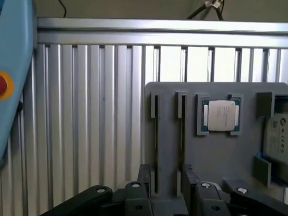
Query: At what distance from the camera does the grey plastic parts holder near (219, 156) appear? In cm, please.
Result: About 29.7 centimeters from the camera.
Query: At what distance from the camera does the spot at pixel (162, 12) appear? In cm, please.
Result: Its depth is about 114.4 centimeters.
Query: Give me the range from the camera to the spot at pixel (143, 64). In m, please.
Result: About 0.307 meters from the camera.
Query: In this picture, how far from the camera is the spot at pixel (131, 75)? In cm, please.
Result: Somewhere near 31.0 centimeters.
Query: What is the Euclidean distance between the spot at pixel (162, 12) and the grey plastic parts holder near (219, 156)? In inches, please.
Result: Approximately 40.8 inches.
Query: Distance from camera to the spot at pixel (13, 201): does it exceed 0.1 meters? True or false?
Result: True.
